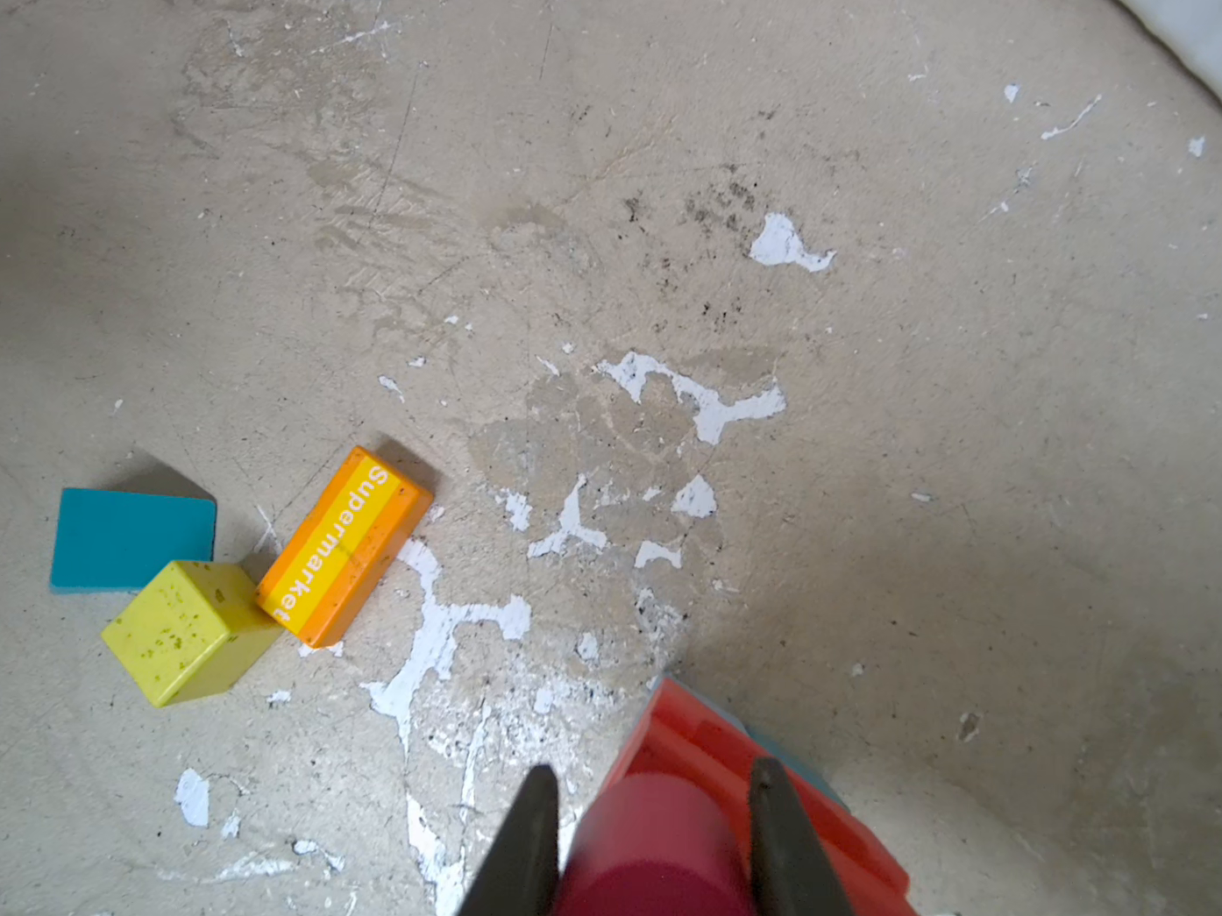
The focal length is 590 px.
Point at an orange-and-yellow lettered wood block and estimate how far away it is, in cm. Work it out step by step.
Pixel: (314, 590)
Opposite edges: (303, 524), (380, 577)
Size in pixels = sqrt((380 - 303)^2 + (577 - 524)^2) = 93 px
True size ≈ 3.0 cm
Distance = focal length * true size / size in pixels = 590 * 3.0 / 93 = 19.0 cm
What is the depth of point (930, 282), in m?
0.221
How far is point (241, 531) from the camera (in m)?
0.214
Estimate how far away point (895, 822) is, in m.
0.187
